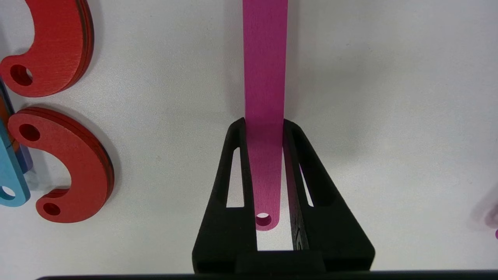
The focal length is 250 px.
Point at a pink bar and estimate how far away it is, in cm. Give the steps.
Pixel: (264, 69)
Edges: (244, 115), (283, 115)
Size in the image = 283 - 244 = 39 px
True size ≈ 1.7 cm
Depth = focal length * true size / size in the image = 250 * 1.7 / 39 = 10.9 cm
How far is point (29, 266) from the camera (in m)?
0.180
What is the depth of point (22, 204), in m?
0.142
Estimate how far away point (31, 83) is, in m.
0.116
